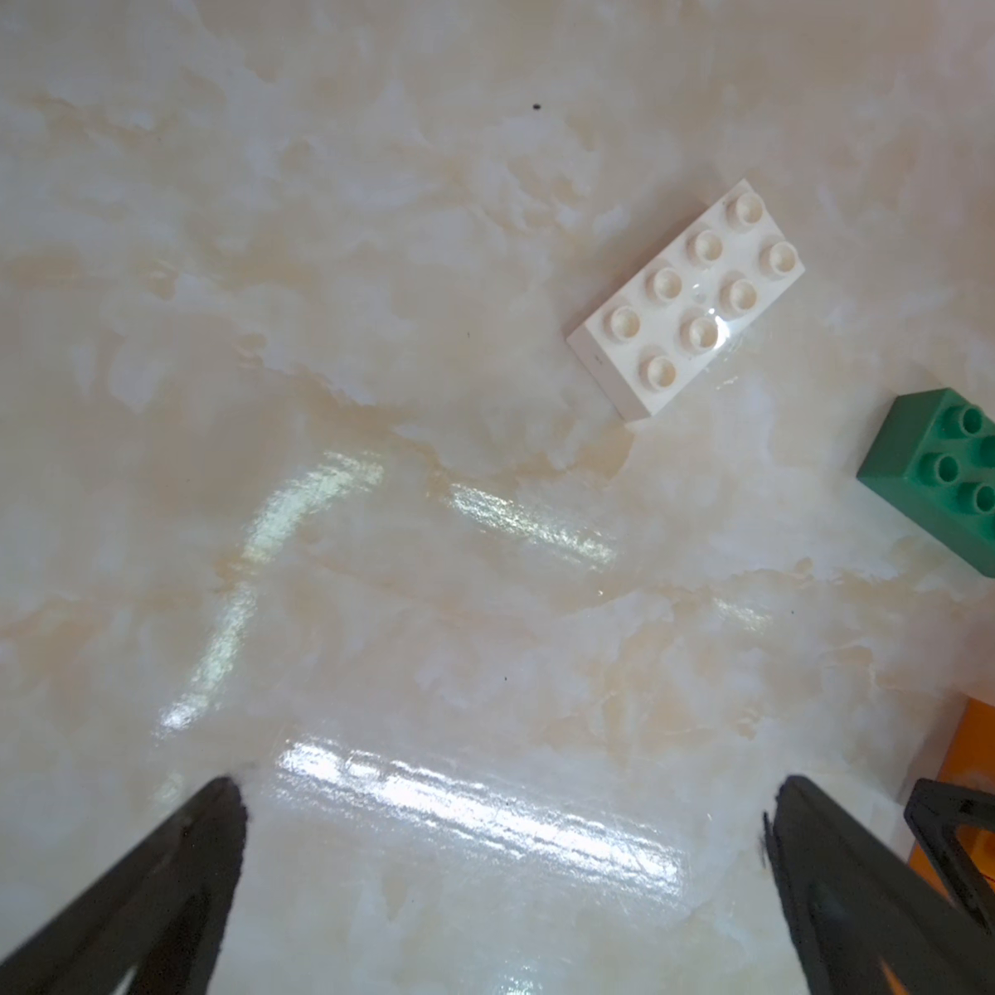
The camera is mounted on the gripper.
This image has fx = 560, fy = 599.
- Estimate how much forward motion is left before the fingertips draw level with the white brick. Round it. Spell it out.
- four inches
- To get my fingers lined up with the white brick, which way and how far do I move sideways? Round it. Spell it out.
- right by two inches
